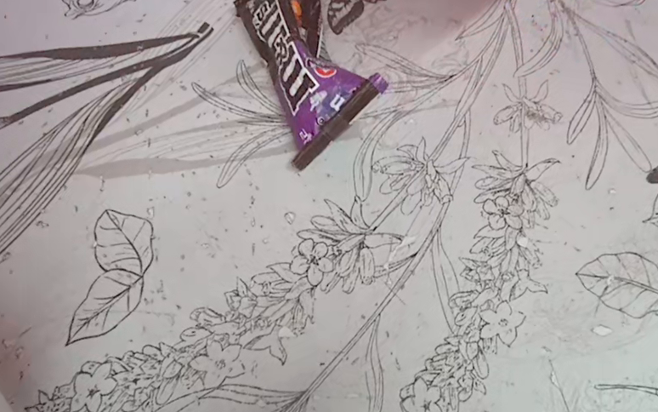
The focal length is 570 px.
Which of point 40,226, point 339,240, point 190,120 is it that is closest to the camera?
point 339,240

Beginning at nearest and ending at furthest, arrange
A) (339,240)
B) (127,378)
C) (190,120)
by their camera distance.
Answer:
(127,378) → (339,240) → (190,120)

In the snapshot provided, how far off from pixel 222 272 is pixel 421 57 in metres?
0.17

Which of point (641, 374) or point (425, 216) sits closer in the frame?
point (641, 374)

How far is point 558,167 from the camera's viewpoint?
0.998ft

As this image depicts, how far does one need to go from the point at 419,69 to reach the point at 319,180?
0.10m

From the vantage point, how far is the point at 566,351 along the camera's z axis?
25.4 cm

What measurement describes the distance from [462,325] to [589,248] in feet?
0.26

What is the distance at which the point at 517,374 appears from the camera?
0.25m

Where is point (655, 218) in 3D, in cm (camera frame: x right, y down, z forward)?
(17.5, 0.6, 28.2)

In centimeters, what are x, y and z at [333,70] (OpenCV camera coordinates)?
(0.5, -6.7, 30.9)

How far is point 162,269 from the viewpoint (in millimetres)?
299

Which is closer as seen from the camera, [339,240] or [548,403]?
[548,403]

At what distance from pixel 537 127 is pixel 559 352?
12.7 centimetres

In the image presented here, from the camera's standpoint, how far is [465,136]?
32.1 cm

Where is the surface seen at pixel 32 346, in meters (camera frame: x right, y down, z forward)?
(-0.130, 0.060, 0.286)

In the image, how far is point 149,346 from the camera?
27.9 cm

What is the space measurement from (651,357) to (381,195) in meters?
0.15

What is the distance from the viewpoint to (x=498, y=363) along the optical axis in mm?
255

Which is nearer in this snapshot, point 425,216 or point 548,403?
point 548,403

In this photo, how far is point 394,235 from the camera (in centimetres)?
29.5

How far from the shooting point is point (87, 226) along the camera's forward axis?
31.5 cm

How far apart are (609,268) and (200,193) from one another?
8.53 inches
